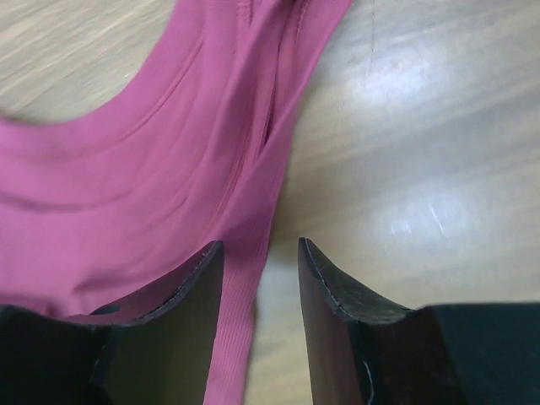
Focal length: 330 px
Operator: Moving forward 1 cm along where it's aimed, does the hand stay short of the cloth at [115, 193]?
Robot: Yes.
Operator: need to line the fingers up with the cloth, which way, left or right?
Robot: Left.
